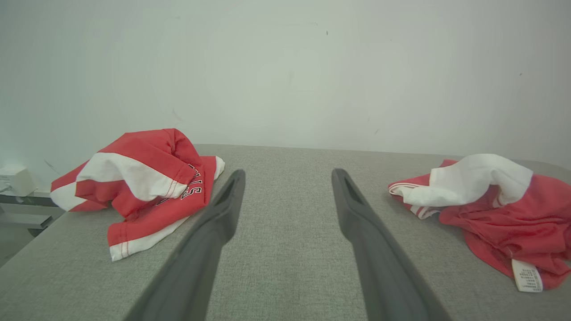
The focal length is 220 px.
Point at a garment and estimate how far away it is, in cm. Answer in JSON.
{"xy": [149, 170], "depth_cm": 25.7}
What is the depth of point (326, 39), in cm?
53.5
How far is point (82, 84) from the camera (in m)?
0.567
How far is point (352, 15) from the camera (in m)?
0.513
